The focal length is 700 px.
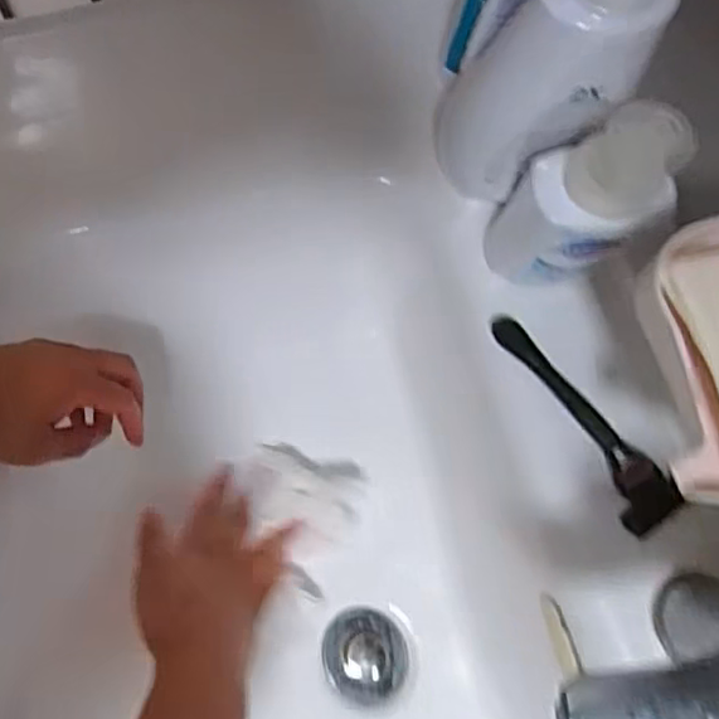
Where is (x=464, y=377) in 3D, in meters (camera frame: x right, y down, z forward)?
(0.072, 0.007, 0.567)

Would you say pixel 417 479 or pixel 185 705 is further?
pixel 417 479

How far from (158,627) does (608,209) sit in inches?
13.21

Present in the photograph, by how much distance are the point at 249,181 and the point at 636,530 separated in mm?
384

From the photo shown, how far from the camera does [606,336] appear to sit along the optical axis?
48.4 centimetres

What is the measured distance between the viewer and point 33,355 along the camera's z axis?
1.343ft

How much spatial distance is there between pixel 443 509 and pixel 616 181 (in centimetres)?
29.5

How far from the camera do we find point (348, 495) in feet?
1.80

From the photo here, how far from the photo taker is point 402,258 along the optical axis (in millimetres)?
562

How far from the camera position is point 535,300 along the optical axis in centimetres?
52.4

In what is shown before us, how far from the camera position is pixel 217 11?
1.682 ft

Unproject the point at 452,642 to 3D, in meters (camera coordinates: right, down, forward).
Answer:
(0.056, 0.192, 0.566)

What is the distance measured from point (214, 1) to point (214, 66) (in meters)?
0.05

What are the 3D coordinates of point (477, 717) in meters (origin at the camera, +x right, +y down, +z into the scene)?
(0.070, 0.236, 0.562)

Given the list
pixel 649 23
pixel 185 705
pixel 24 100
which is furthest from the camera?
pixel 24 100

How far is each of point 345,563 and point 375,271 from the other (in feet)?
0.73

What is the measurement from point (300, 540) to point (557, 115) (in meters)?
0.35

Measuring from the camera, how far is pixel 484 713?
561 mm

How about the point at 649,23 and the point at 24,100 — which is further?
the point at 24,100

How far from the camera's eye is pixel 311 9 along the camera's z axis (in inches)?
20.88

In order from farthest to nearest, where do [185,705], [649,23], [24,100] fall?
[24,100]
[185,705]
[649,23]

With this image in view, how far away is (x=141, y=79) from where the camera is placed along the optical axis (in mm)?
539

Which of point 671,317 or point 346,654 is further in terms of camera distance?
point 346,654
